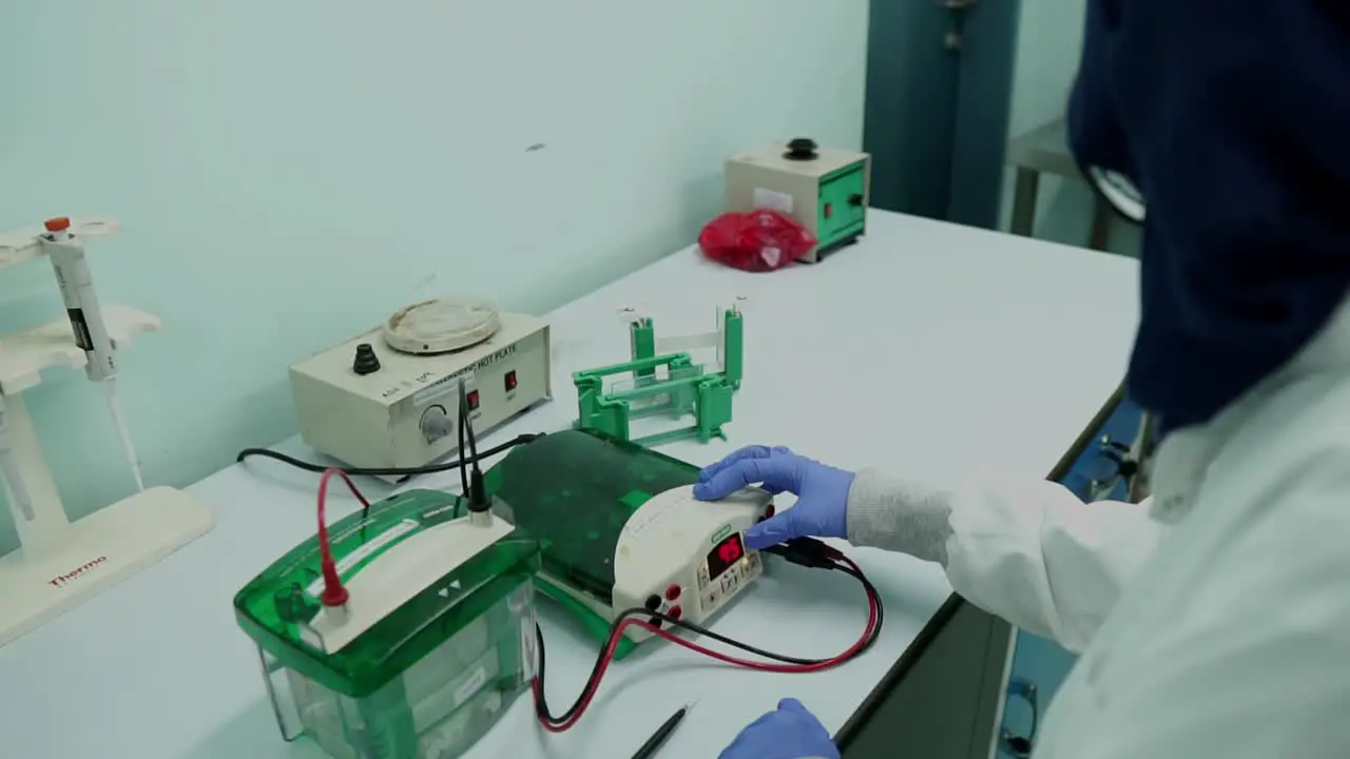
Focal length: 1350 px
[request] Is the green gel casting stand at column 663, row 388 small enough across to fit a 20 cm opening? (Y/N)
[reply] Y
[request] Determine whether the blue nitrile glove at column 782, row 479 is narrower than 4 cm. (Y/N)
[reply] N
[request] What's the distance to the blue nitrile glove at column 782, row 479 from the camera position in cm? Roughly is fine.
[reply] 116 cm
